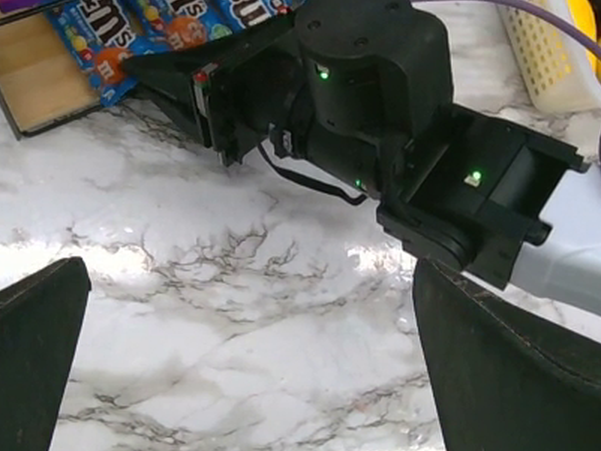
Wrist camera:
point <39, 213> z-depth - 41.6 centimetres.
point <360, 182> z-depth - 34.5 centimetres.
point <592, 102> z-depth - 48.6 centimetres.
point <267, 271> z-depth - 45.7 centimetres.
point <376, 99> z-depth - 29.3 centimetres.
